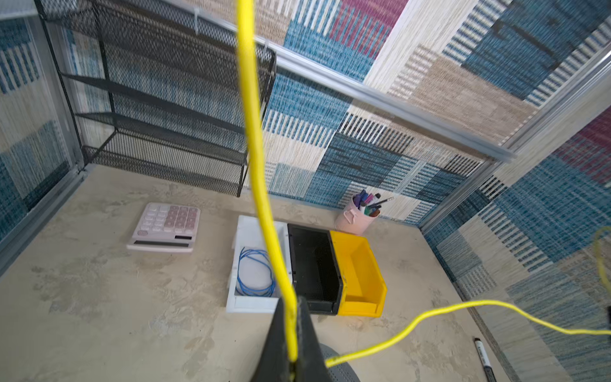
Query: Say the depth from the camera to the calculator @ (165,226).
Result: roughly 0.469 m
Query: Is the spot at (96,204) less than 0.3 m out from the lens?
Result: no
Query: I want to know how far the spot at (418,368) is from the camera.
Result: roughly 0.524 m
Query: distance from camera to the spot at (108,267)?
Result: roughly 0.396 m
